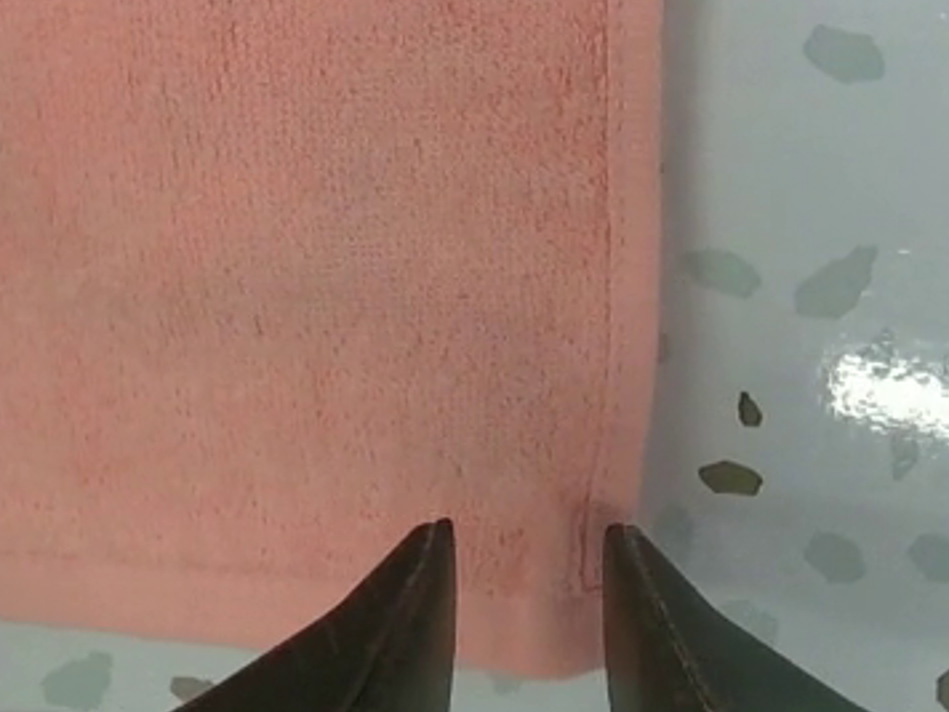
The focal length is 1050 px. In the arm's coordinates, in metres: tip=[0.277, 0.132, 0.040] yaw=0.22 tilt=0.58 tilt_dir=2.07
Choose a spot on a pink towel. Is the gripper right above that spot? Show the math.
Pink towel: at (161, 140)
Where the gripper would land: (559, 474)
Offset right in the picture ≈ -0.065 m
Offset up in the picture ≈ 0.054 m
Picture right, in the arm's axes = (cos(yaw), sin(yaw)) = (cos(0.22), sin(0.22)) = (0.976, 0.218)
Picture up, in the arm's axes = (-sin(yaw), cos(yaw)) = (-0.218, 0.976)
Move = offset right · picture right + offset up · picture up = -0.065 · (0.976, 0.218) + 0.054 · (-0.218, 0.976) = (-0.075, 0.039) m
Goal = tip + move = (0.277, 0.132) + (-0.075, 0.039) = (0.202, 0.171) m
Length of the move = √((-0.075)² + 0.039²) = 0.085 m
Lined up (within 0.02 m)? 0.085 ≥ 0.02, so no
